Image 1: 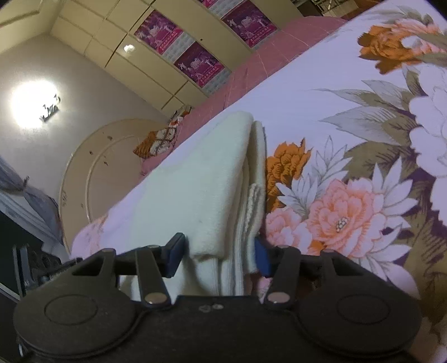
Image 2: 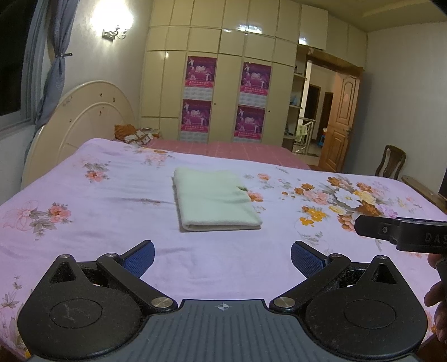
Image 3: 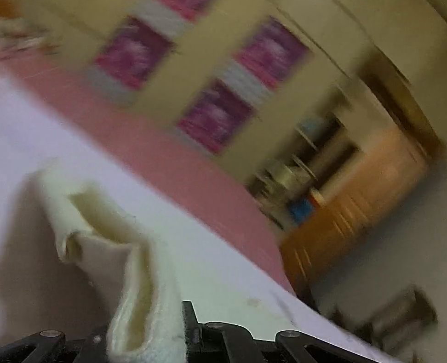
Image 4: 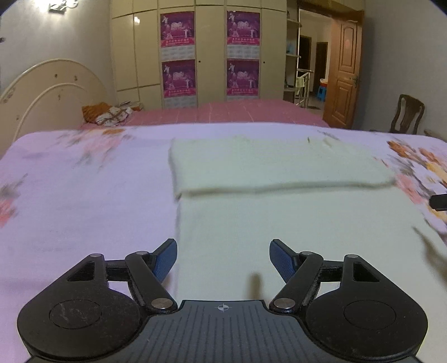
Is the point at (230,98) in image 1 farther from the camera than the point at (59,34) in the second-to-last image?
no
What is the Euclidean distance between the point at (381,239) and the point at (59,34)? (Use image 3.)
3.127 meters
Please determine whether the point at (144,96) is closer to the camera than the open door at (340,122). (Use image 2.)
yes
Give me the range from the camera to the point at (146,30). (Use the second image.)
1.998 meters
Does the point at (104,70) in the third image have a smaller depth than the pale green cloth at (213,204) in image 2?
no
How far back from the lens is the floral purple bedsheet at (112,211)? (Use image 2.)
0.451 meters
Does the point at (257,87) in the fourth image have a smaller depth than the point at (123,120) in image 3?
no
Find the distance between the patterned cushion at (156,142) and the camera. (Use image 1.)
1.813 meters
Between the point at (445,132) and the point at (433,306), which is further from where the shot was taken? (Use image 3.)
the point at (445,132)
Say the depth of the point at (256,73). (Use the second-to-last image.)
2.388 meters
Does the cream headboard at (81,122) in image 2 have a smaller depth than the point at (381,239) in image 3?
yes
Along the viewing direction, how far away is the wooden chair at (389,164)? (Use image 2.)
2.139 meters
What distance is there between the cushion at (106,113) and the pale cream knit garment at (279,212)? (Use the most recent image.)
1.778 meters
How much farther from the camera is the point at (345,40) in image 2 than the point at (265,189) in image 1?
2.055 meters
